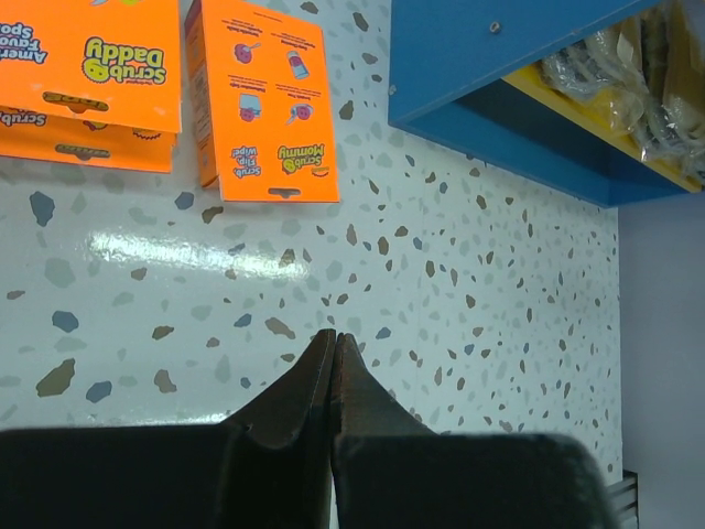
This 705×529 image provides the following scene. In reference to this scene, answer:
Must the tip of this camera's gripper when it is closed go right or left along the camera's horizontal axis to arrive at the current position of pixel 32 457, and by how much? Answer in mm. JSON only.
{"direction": "left", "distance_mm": 16}

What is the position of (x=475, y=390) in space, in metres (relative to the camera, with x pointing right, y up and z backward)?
(0.138, -0.147, -0.512)

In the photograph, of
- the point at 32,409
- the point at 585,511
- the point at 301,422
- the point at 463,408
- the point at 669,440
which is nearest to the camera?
the point at 585,511

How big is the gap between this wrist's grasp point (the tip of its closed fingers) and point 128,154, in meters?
0.20

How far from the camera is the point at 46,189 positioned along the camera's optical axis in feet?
0.89

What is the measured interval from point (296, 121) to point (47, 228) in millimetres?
188

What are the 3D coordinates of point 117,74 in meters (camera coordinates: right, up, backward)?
(-0.129, 0.103, -0.225)

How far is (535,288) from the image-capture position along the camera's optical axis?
1.991 feet

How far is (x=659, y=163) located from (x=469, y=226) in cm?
26.0

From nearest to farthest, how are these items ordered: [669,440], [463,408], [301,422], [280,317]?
[301,422] → [280,317] → [463,408] → [669,440]

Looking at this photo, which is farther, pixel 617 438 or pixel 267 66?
pixel 617 438

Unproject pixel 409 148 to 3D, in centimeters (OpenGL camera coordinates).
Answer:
(5.5, 13.2, -47.2)

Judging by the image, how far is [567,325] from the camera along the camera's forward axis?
2.145 ft

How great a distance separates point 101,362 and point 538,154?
0.58 m

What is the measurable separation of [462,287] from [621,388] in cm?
47.8

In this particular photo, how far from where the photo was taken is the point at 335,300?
40.0 cm

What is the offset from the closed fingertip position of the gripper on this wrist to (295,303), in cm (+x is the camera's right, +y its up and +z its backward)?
(-4.7, -0.7, -22.7)

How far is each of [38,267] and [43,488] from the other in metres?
0.30

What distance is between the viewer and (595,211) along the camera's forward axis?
28.89 inches

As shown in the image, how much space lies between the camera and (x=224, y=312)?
33.6 centimetres

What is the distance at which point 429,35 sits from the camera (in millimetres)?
417

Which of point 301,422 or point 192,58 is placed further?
point 192,58

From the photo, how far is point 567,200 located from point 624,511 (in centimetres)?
53.4

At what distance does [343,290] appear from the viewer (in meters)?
0.41

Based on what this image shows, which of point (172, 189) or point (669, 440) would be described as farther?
point (669, 440)

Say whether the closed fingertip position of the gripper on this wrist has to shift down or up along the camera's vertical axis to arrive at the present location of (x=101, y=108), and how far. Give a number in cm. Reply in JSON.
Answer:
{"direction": "up", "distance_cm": 10.7}

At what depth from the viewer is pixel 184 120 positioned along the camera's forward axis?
12.86 inches
